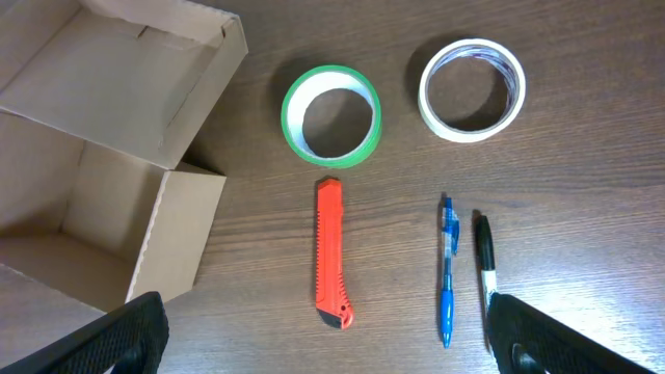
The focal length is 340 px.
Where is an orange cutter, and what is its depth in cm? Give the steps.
Pixel: (329, 249)
Opposite edges: (322, 181), (336, 326)
Apparent span = √((336 - 322)² + (326 - 181)²) = 146 px
True span ≈ 14.7 cm
Distance from the camera = focal length · true span / apparent span = 340 · 14.7 / 146 = 34.2 cm
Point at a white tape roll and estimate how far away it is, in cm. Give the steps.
Pixel: (473, 133)
Opposite edges: (419, 90), (526, 90)
Apparent span = 526 - 419 = 107 px
True span ≈ 9.2 cm
Distance from the camera = focal length · true span / apparent span = 340 · 9.2 / 107 = 29.2 cm
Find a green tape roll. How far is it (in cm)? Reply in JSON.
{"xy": [333, 159], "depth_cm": 29.7}
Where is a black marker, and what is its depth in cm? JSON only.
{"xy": [485, 264], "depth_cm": 31.2}
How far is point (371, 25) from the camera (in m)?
0.343
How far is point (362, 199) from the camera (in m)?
0.344
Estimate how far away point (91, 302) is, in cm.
28.6
